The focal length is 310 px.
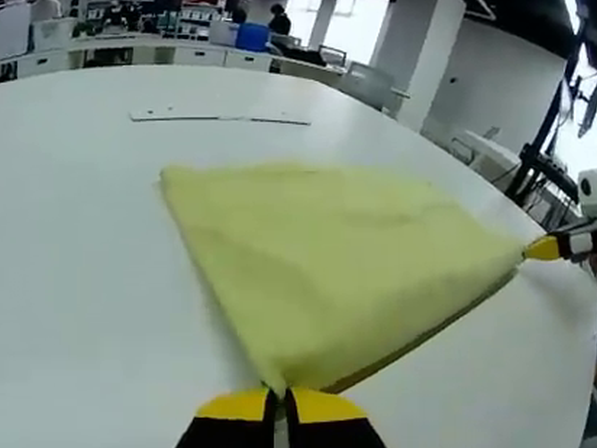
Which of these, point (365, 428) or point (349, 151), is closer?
point (365, 428)

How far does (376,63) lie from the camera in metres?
4.35

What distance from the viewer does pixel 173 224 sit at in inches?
7.86

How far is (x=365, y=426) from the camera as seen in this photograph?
76mm

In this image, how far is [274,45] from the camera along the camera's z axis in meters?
2.44

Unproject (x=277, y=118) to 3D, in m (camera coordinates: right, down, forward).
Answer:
(-0.032, -0.175, 0.483)

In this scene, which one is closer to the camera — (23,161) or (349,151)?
(23,161)

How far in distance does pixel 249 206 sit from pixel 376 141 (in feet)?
1.29

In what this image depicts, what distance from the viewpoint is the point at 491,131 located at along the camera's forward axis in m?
2.66

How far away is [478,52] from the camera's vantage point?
3.84 meters

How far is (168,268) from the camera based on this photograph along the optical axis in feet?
0.54

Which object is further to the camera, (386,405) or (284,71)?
(284,71)

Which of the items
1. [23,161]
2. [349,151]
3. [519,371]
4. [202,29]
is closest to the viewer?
[519,371]

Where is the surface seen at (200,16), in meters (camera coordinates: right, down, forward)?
(-1.750, -4.056, 4.680)

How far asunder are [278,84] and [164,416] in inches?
33.98

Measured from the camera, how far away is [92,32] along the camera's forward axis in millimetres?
3269

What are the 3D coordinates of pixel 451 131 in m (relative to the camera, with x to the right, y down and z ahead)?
(2.590, -1.623, 4.574)

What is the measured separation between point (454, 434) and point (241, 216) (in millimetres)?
199

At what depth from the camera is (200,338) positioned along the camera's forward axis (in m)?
0.14

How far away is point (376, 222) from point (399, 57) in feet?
15.53

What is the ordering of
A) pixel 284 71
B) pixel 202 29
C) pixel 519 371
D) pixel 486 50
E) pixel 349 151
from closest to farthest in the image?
pixel 519 371
pixel 349 151
pixel 284 71
pixel 486 50
pixel 202 29

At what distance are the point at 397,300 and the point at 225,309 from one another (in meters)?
0.11

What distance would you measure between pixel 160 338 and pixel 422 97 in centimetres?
493.2
